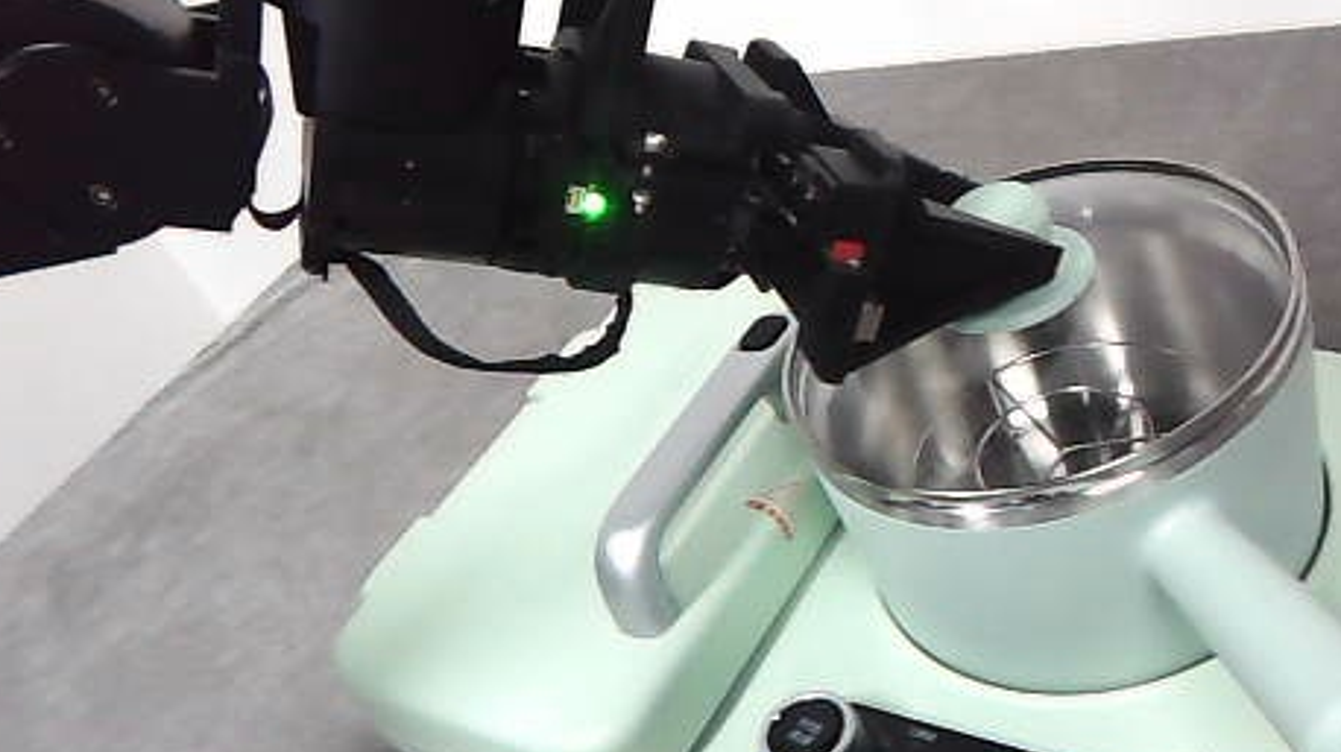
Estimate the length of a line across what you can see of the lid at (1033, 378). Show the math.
Physical span ~ 15.0 cm
Edges: (875, 504), (1261, 199)
Span in pixels = sqrt((1261 - 875)**2 + (504 - 199)**2) = 492 px
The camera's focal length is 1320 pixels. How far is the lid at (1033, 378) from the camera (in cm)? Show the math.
Distance from the camera = focal length * physical span / span in pixels = 1320 * 15.0 / 492 = 40.2 cm
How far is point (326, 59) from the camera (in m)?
0.30
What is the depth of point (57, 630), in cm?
78.2
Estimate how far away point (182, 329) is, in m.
1.61
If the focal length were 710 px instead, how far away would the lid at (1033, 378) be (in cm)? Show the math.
Distance from the camera = focal length * physical span / span in pixels = 710 * 15.0 / 492 = 21.6 cm
